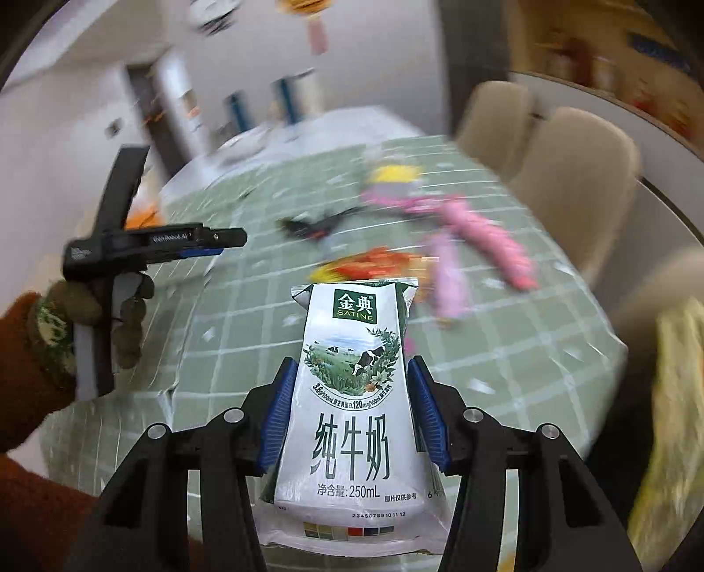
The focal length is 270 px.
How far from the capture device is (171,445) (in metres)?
0.061

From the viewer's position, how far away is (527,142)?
81.5 centimetres

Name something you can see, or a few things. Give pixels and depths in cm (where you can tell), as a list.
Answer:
- green checked worktop (505, 365): 18.7 cm
- yellow bag (677, 396)
- white-and-green milk pouch (352, 405): 10.1 cm

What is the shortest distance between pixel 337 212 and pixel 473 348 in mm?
262

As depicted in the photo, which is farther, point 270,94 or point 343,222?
point 270,94

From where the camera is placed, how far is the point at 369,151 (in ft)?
1.714

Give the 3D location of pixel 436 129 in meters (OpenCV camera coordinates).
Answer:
(0.650, -1.289, 1.745)

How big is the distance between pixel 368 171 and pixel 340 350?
414 mm

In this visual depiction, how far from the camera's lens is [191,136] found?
286.0cm

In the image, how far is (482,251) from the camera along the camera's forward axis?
0.272 meters

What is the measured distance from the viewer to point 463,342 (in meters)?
0.209

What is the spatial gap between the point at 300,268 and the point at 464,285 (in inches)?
7.03

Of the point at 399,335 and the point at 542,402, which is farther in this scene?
the point at 542,402

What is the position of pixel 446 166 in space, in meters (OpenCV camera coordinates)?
(0.168, -0.233, 0.426)

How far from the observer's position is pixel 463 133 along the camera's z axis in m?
1.109

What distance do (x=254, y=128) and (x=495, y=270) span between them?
1.122 metres

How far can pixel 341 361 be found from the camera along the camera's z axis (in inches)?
4.54
